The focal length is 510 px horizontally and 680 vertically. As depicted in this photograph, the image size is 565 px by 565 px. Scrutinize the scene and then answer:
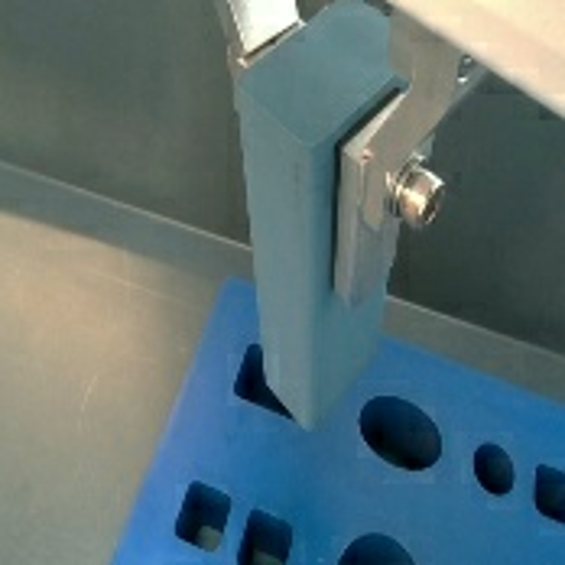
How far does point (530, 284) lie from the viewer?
344mm

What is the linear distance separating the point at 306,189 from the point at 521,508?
20.4 cm

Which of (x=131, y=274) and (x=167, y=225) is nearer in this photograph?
(x=131, y=274)

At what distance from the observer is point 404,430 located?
11.58 inches

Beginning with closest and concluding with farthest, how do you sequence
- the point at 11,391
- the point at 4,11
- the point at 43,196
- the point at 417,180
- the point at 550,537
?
the point at 417,180 → the point at 550,537 → the point at 11,391 → the point at 4,11 → the point at 43,196

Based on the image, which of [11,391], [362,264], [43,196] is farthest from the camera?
[43,196]

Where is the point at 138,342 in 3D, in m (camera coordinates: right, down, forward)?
(-0.100, 0.032, 0.351)

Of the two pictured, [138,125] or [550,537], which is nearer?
[550,537]

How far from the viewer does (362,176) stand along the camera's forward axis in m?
0.115

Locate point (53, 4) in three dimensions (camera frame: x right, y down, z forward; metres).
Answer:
(-0.153, -0.139, 0.350)

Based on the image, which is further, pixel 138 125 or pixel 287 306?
pixel 138 125

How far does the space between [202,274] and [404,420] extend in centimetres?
17.2

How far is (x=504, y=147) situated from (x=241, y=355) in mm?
187

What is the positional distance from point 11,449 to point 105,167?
17.4 cm

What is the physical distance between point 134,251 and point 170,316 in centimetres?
5.6

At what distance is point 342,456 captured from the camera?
263mm

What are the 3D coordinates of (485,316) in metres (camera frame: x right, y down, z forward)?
(0.148, 0.019, 0.365)

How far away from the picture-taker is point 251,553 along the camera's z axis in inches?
10.81

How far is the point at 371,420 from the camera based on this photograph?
293 millimetres

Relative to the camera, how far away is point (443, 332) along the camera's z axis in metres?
0.365

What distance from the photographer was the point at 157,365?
1.127 ft

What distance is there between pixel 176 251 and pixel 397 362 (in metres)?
0.186

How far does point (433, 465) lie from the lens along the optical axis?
0.859 feet
